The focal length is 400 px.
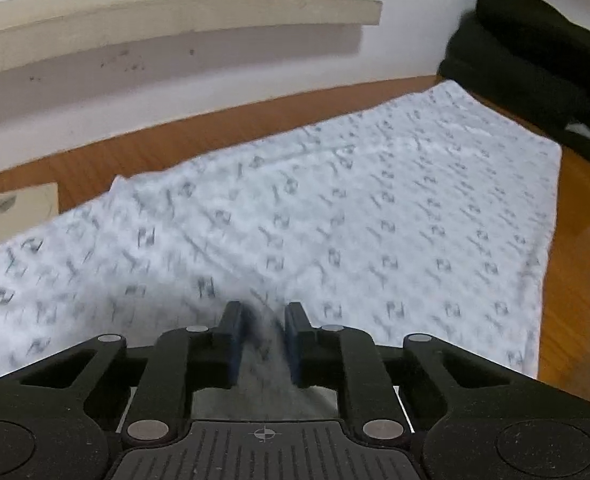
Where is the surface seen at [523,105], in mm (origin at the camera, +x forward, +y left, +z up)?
(490, -334, 186)

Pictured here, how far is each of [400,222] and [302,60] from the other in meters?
0.218

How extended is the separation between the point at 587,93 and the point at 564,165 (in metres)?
0.154

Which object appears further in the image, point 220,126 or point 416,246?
point 220,126

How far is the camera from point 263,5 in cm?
26.8

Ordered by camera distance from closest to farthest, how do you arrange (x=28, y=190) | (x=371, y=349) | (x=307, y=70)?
(x=371, y=349), (x=28, y=190), (x=307, y=70)

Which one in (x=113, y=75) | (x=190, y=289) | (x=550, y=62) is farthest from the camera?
(x=550, y=62)

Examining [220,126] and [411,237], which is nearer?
[411,237]

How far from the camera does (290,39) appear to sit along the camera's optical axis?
1.167 feet

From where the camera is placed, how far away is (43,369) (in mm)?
77

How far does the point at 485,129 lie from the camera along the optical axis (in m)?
0.419

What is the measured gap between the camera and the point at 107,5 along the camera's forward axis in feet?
0.645

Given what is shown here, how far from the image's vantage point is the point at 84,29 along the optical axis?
19.0cm

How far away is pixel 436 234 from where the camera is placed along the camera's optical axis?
25.7cm

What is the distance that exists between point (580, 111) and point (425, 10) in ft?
0.860

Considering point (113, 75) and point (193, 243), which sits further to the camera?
point (113, 75)

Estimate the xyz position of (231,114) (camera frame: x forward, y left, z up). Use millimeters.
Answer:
(344, 56, 111)

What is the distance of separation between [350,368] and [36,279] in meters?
0.161

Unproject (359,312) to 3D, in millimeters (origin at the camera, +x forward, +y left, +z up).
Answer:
(199, -33, -37)

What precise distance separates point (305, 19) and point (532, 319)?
11.20 inches

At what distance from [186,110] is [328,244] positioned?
0.184m

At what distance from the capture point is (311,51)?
381 mm

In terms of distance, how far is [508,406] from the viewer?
0.219ft
